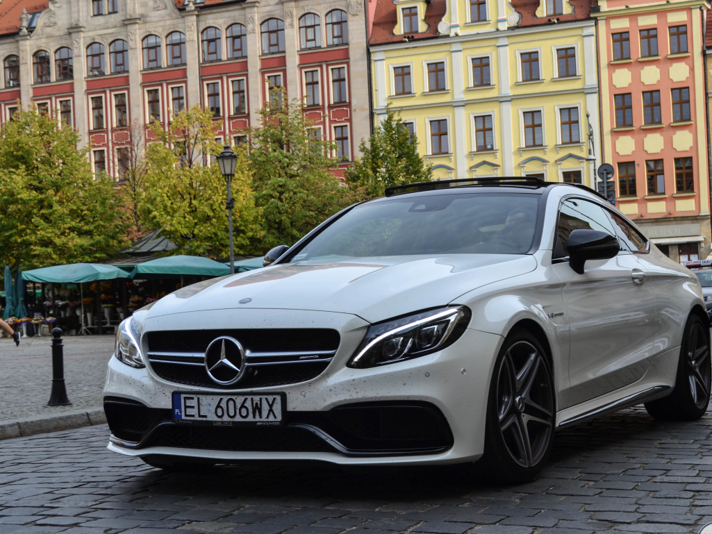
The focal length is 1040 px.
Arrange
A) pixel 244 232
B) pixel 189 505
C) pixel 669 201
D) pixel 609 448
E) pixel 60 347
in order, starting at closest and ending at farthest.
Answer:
pixel 189 505
pixel 609 448
pixel 60 347
pixel 244 232
pixel 669 201

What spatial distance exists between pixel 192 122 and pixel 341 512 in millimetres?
41240

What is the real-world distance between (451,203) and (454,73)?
46198 mm

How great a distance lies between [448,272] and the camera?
16.3 ft

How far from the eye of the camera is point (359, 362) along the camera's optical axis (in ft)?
14.7

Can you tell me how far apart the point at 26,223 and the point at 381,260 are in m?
39.6

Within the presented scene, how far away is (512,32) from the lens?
50.3 m

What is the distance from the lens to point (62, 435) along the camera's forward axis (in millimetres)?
8321

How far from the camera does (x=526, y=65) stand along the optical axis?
50.4m

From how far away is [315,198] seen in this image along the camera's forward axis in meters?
41.2

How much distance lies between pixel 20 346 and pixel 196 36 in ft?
111

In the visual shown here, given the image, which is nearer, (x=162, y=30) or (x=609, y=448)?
(x=609, y=448)

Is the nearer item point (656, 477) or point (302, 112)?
point (656, 477)

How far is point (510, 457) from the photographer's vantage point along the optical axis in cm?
486

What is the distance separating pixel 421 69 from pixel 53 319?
979 inches

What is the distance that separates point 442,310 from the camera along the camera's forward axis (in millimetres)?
4601

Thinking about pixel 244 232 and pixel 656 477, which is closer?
pixel 656 477

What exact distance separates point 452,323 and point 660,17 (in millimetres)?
48186

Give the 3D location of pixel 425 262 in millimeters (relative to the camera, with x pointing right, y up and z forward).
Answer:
(354, 21, 5274)

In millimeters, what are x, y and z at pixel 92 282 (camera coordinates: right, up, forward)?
(-9519, -578, 37458)

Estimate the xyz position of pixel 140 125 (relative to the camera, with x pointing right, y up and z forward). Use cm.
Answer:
(-1157, 761, 5567)

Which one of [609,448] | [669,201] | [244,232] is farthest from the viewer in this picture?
[669,201]

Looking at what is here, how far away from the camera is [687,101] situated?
49230 millimetres
